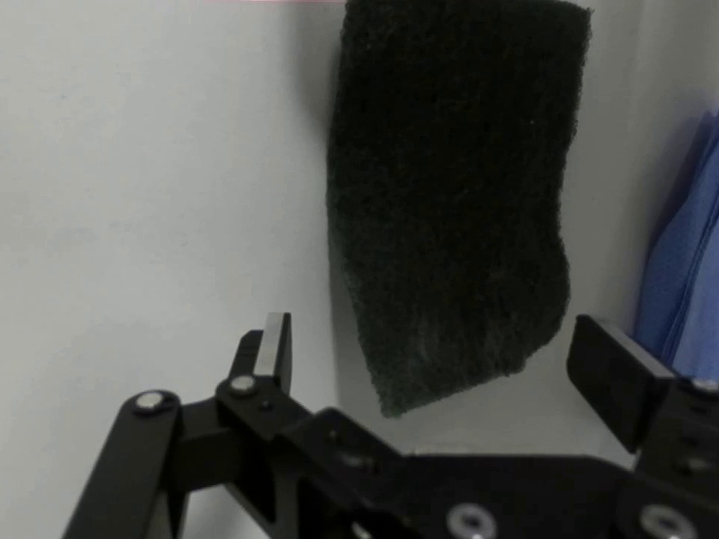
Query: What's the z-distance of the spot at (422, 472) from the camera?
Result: 86 mm
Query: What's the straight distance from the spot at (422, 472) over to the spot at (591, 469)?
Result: 34 mm
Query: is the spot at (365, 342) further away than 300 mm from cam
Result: no
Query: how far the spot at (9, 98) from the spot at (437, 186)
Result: 141 mm
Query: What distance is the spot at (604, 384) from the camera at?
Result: 149 mm
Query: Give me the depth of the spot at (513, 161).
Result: 227 mm
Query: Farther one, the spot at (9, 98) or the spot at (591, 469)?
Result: the spot at (9, 98)
